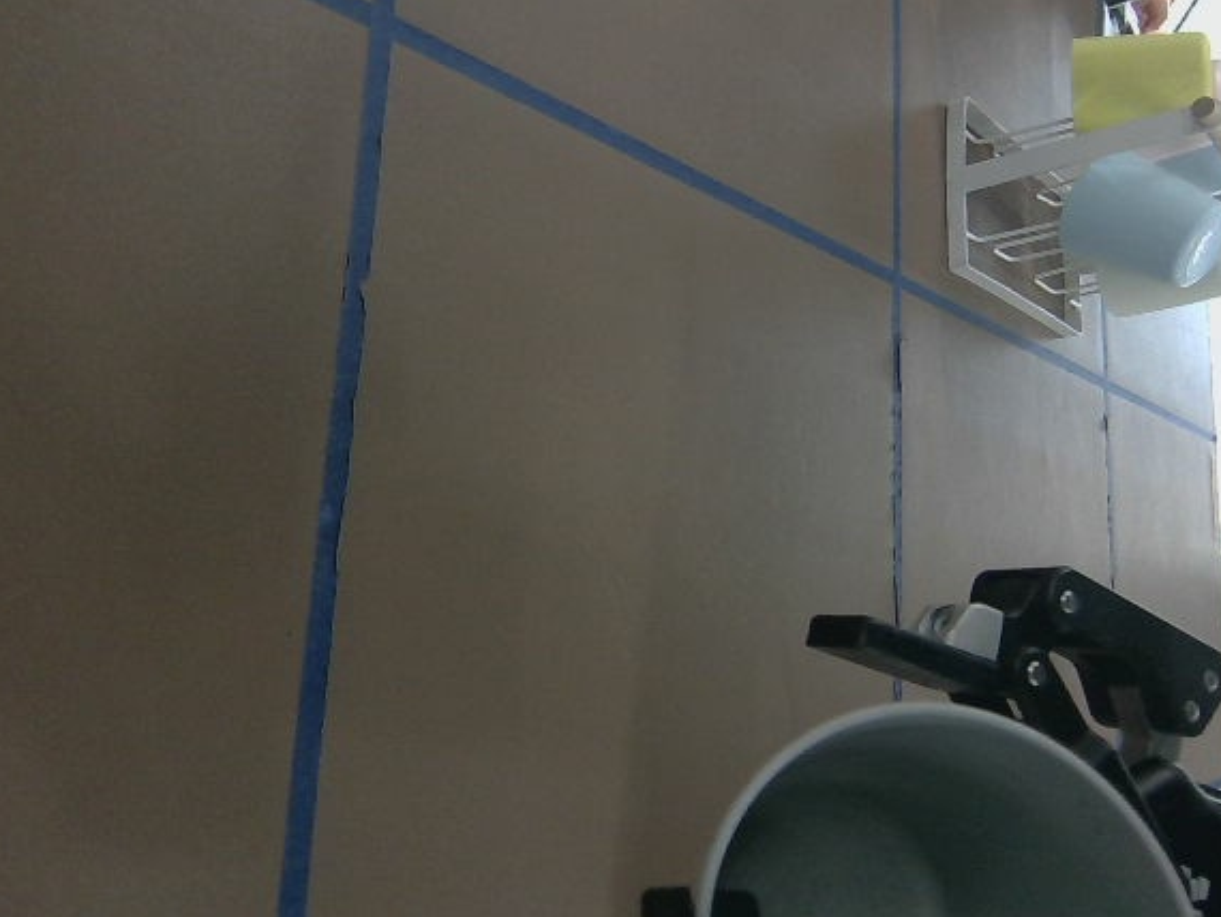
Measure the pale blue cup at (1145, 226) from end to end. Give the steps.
True span ≈ 10.7 cm
Edges: (1070, 193), (1218, 259)
Span in the image = √((1218 − 1070)² + (259 − 193)²) = 162 px
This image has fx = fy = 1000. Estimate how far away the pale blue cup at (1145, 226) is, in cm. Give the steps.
Depth = focal length × true span ÷ span in the image = 1000 × 10.7 ÷ 162 = 66.0 cm
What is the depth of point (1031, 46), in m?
0.870
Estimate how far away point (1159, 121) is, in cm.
62.5
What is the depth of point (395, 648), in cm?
35.2
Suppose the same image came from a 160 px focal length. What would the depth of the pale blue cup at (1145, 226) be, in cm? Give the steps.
Depth = focal length × true span ÷ span in the image = 160 × 10.7 ÷ 162 = 10.6 cm
